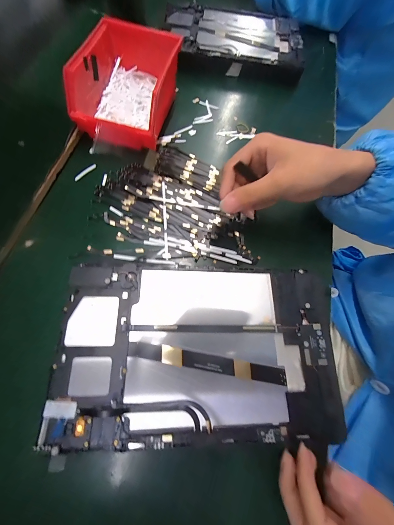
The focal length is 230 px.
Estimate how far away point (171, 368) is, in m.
0.20
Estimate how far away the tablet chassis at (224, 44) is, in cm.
40.1
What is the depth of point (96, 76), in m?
0.26
